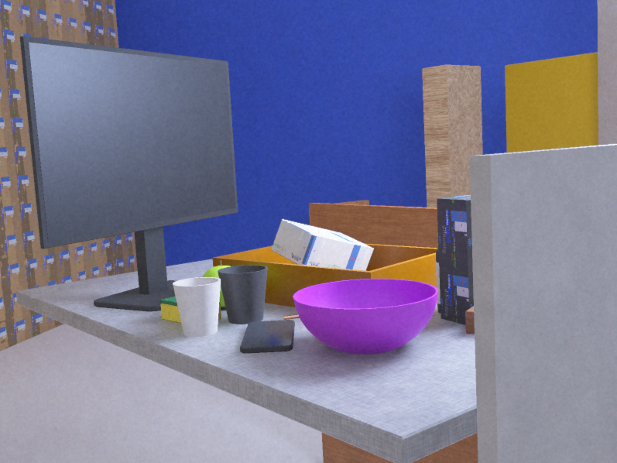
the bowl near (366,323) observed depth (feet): 3
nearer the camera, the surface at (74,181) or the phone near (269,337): phone near (269,337)
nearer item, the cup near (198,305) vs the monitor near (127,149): cup
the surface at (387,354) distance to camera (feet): 3
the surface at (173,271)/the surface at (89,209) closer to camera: surface at (89,209)
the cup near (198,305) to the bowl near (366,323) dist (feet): 1
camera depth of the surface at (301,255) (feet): 4
